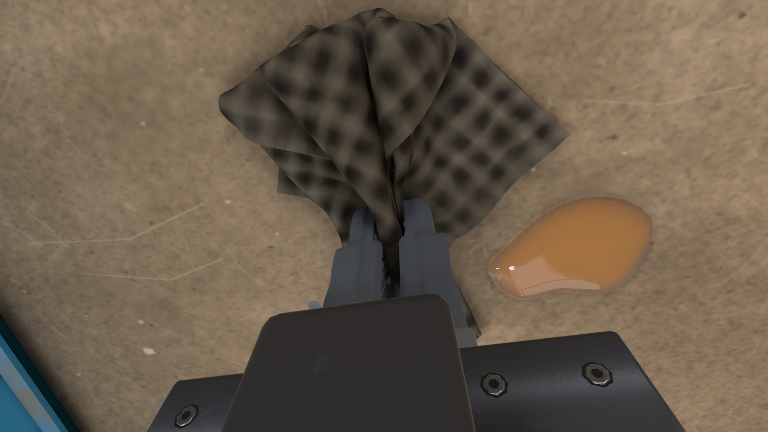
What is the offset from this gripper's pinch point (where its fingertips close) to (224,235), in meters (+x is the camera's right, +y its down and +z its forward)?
(-0.084, 0.004, 0.013)

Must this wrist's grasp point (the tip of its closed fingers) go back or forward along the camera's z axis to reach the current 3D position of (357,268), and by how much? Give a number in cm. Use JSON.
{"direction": "back", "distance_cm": 4.4}

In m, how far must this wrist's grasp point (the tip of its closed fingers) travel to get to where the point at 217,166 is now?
0.09

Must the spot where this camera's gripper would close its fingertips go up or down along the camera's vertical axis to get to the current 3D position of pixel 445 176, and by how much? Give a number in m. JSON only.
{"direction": "up", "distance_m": 0.023}

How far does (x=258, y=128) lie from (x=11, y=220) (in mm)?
151

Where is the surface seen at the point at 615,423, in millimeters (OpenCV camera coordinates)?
(36, 32, 53)

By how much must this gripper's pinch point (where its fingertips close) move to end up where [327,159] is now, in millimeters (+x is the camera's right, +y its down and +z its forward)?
(-28, -29, -18)

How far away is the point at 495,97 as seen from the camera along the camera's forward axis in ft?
0.46

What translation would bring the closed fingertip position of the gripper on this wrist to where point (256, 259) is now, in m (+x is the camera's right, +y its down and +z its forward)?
(-0.070, 0.016, 0.017)

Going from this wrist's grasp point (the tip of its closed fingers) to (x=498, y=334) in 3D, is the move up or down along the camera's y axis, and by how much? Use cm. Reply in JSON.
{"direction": "down", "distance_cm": 5.7}

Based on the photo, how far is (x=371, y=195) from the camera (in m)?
0.12

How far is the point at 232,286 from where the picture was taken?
0.18 meters

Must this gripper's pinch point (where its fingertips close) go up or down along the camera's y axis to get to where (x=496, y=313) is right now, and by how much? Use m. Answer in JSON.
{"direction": "down", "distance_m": 0.045}

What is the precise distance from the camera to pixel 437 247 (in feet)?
0.38

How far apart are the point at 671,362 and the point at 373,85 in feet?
0.69

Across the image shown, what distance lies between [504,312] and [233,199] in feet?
0.48

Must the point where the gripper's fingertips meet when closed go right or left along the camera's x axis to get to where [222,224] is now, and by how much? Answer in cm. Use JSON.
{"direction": "left", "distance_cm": 8.4}

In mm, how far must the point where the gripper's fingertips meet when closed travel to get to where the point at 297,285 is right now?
62

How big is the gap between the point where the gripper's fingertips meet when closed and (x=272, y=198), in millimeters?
60

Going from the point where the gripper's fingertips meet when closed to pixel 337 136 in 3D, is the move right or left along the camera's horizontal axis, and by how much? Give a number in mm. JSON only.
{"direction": "left", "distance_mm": 21}
